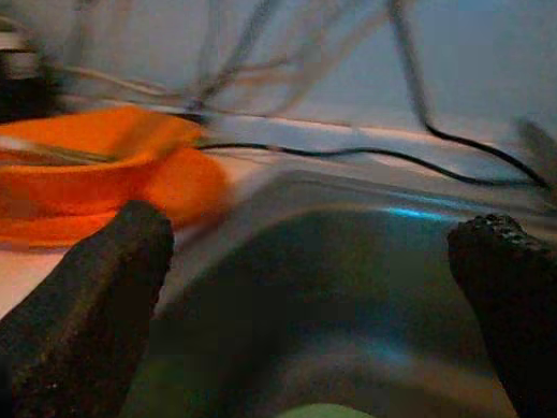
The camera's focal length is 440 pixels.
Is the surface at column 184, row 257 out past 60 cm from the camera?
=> No
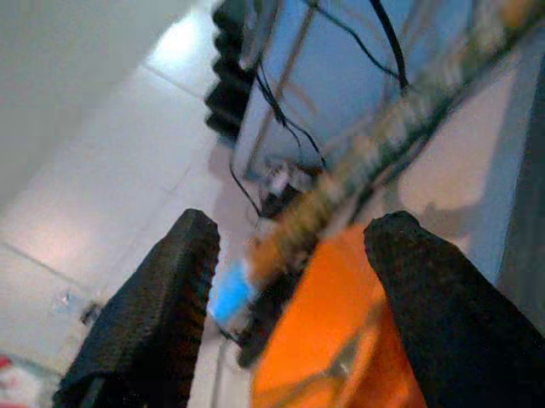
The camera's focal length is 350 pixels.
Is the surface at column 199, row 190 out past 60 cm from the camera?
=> Yes
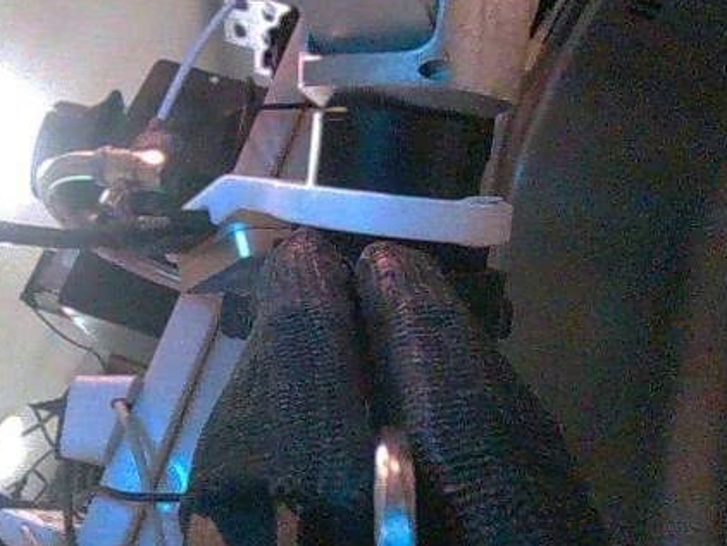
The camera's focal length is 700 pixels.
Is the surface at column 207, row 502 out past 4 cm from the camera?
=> Yes
